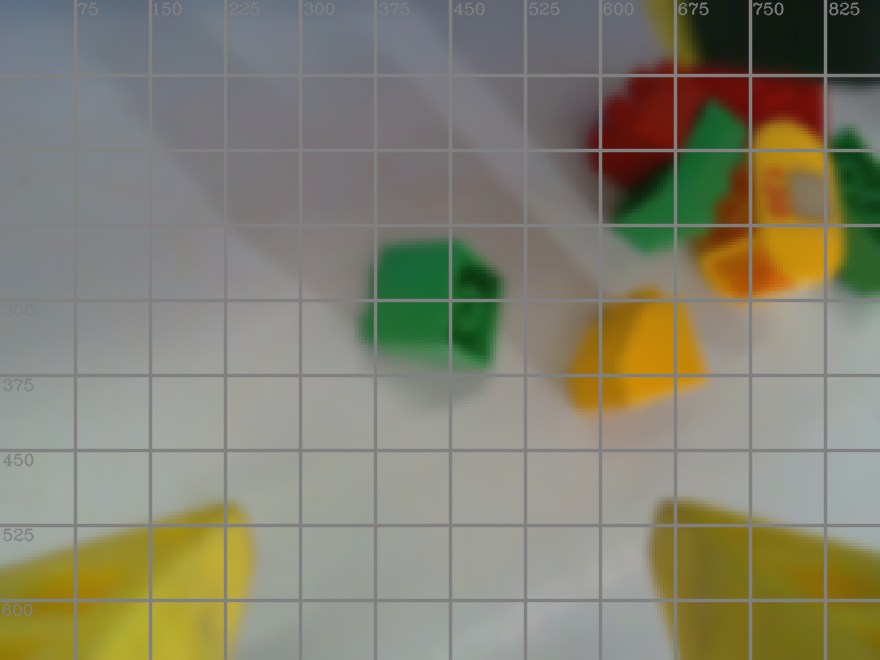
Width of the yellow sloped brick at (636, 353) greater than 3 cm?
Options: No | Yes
Yes

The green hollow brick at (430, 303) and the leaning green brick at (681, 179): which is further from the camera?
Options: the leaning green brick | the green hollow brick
the leaning green brick

